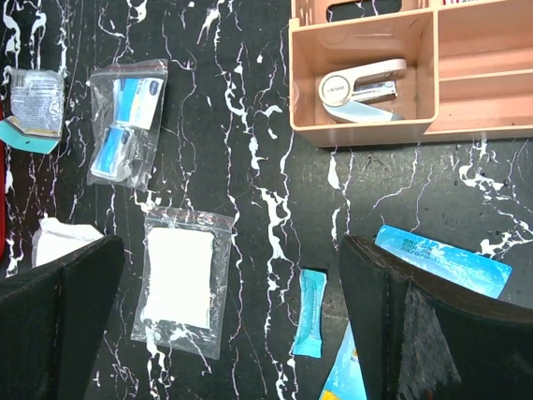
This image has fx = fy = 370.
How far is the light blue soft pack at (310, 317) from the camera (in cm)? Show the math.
True size ≈ 7.4 cm
Opposite edges: (306, 355), (315, 270)
Size in the image = √((315 - 306)² + (355 - 270)²) = 85 px
Distance = focal length · true size / size in the image = 370 · 7.4 / 85 = 32.2 cm
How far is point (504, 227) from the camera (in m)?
0.268
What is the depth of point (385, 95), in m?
0.274
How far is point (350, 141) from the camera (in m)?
0.280
